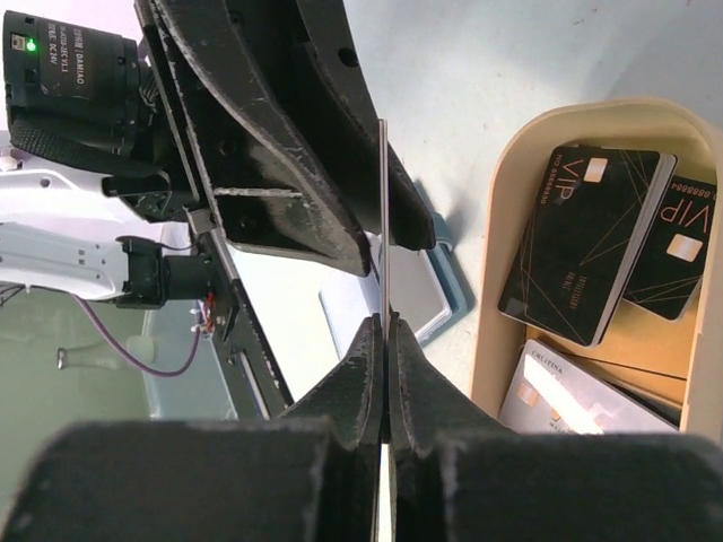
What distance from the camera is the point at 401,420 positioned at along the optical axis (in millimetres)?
75

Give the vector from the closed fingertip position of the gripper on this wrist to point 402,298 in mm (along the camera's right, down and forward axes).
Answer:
(22, 2, 193)

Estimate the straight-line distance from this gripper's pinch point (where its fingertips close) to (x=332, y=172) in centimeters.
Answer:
6.5

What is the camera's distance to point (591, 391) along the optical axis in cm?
20.9

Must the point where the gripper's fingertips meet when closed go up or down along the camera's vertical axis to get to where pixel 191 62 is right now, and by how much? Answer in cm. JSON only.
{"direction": "up", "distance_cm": 8.2}

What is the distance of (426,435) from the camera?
0.219 ft

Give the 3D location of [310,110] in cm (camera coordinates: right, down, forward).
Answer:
(-1.8, -5.9, 17.9)

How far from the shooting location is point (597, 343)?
0.196 metres

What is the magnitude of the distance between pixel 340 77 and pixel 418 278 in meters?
0.177

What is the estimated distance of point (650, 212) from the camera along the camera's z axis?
0.626 ft

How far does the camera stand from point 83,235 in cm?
56.7

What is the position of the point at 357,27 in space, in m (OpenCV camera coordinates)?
(-0.003, -0.204, 0.408)

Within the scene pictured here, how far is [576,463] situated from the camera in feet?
0.102

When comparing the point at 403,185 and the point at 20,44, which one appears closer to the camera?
the point at 403,185

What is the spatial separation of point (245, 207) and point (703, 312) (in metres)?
0.166

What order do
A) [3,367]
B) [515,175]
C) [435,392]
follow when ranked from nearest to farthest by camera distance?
[435,392]
[515,175]
[3,367]

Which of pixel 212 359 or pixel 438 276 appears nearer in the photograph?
pixel 438 276

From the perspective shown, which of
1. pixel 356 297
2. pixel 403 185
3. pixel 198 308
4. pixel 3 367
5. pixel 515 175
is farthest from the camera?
pixel 3 367

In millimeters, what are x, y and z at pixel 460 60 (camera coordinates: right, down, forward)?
(64, -135, 309)

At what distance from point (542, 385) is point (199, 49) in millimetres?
201

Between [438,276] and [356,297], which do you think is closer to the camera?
[438,276]

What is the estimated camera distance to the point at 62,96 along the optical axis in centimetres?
23.0

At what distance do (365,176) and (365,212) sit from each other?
13 millimetres

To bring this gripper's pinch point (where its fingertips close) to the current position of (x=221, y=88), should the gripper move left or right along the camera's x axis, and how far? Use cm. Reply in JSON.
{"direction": "left", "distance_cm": 5.1}

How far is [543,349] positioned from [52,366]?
122.4cm

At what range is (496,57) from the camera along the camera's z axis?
28.3 centimetres
